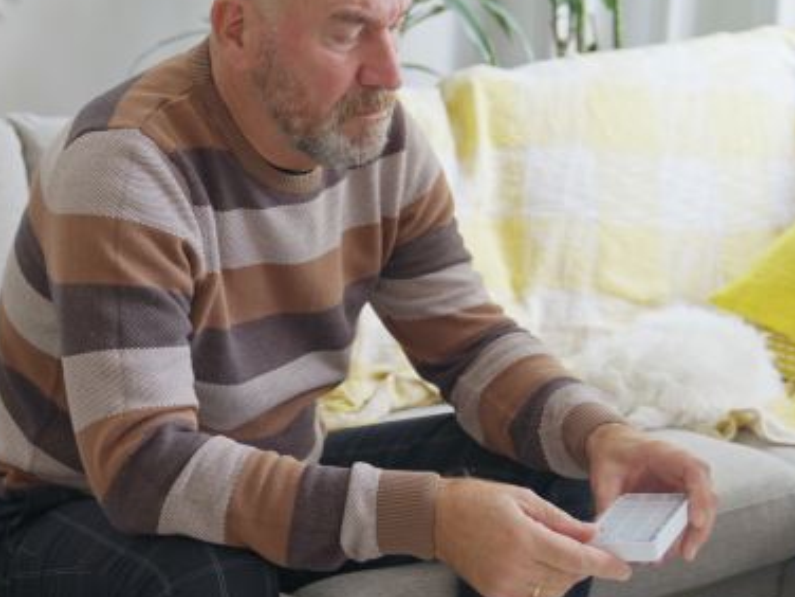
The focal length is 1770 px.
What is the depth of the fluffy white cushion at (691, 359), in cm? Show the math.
Edge pixels: (571, 368), (778, 368)
Real size ≈ 27.3 cm
Size in pixels = 778 − 571 = 207 px
Depth = focal length × real size ÷ size in pixels = 1770 × 27.3 ÷ 207 = 233.4 cm
